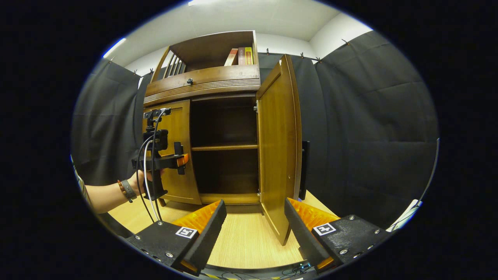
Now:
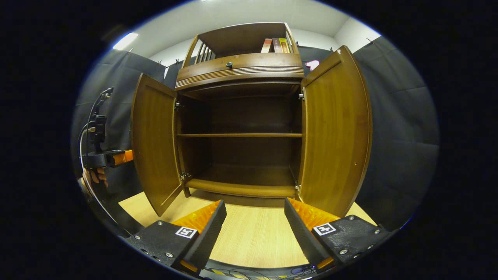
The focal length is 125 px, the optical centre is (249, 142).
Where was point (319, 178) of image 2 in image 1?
[271, 186]
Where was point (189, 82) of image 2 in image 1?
[156, 98]
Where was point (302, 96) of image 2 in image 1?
[255, 108]
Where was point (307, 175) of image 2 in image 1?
[263, 184]
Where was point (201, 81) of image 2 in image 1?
[166, 97]
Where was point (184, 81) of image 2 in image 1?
[151, 97]
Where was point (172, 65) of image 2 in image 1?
[146, 75]
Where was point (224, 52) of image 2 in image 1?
[194, 62]
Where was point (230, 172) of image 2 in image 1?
[199, 182]
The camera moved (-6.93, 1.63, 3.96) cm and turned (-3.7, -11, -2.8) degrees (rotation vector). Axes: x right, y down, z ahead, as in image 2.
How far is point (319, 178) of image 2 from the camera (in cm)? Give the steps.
Same point in image 1: (271, 186)
Lens distortion: too large to triangulate
Depth by eye ≈ 28.5 cm
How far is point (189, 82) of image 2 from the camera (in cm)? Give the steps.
Same point in image 1: (156, 98)
Lens distortion: too large to triangulate
Depth by eye ≈ 45.3 cm
